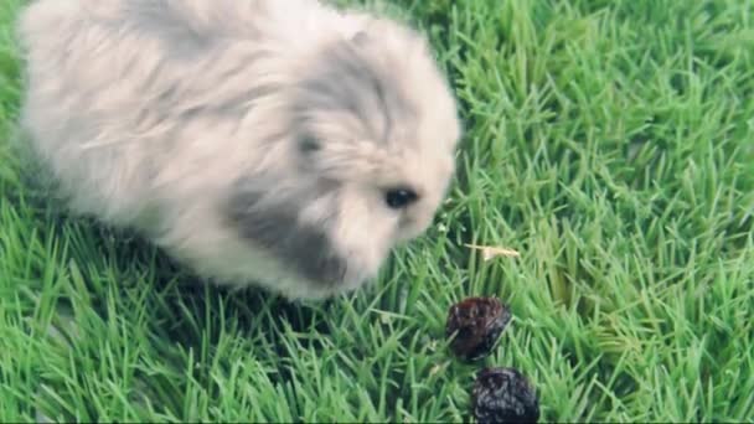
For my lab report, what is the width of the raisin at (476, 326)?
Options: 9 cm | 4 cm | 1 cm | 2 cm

1 cm

